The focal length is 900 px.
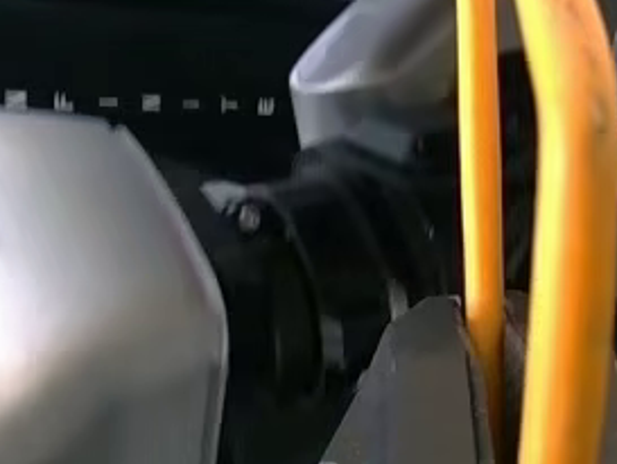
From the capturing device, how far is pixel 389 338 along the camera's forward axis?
0.080 m

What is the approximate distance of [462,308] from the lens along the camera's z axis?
87 mm

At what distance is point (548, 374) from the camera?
56 millimetres

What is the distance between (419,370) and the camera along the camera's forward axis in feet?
0.247

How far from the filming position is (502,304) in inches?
3.17

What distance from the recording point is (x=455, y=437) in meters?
0.068

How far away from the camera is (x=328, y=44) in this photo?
46.6 cm
